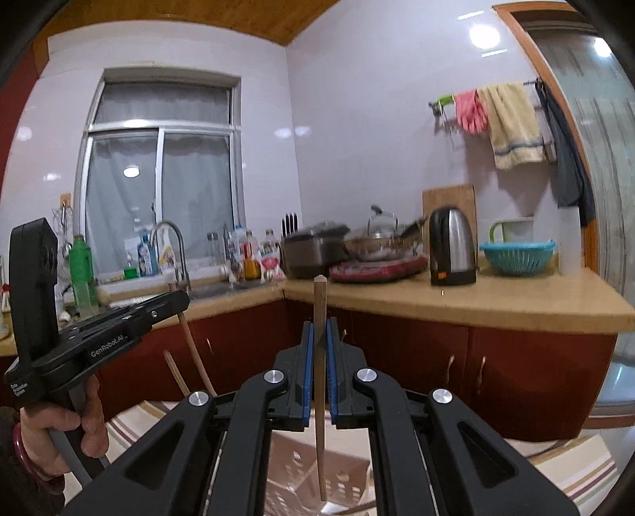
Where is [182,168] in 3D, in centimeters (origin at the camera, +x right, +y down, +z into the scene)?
(-93.2, -68.2, 137.6)

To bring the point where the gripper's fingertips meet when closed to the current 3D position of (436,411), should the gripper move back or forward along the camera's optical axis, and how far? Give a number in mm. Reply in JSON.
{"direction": "back", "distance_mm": 71}

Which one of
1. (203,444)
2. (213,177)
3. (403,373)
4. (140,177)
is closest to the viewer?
(203,444)

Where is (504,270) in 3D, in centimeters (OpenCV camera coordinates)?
(59.9, 0.8, 62.0)

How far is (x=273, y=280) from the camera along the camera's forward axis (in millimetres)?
1189

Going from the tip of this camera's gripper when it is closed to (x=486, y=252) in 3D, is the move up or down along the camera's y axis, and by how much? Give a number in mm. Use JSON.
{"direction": "up", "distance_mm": 87}

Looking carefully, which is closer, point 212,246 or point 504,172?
point 504,172

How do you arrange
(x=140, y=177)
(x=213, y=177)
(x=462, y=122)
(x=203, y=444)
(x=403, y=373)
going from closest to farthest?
(x=203, y=444) < (x=403, y=373) < (x=462, y=122) < (x=140, y=177) < (x=213, y=177)

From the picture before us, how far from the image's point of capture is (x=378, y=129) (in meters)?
1.159

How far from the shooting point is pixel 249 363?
879 millimetres

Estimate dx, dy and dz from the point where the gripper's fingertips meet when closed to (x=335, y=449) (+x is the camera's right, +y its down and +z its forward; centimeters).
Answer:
(1.6, 15.1, 7.0)

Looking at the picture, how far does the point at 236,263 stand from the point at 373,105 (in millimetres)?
1196

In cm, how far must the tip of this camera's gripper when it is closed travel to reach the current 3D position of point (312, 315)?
76.7

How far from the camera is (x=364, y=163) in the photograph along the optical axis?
127.8 cm

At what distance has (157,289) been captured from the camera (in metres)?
1.116

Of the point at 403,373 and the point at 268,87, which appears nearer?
the point at 403,373

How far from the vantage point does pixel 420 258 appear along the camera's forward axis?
35.73 inches

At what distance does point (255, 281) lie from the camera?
121.8 cm

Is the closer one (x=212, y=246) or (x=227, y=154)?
(x=212, y=246)

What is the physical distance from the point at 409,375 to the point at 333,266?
1.995 feet

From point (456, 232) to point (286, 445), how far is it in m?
0.640

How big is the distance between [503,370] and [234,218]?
5.420 feet

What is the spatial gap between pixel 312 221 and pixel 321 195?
193 millimetres

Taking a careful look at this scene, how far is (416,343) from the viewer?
1.809ft

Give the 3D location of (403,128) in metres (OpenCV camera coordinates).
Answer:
(0.432, -0.714, 1.044)

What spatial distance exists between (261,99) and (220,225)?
1.048 metres

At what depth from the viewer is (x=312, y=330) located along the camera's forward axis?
114 millimetres
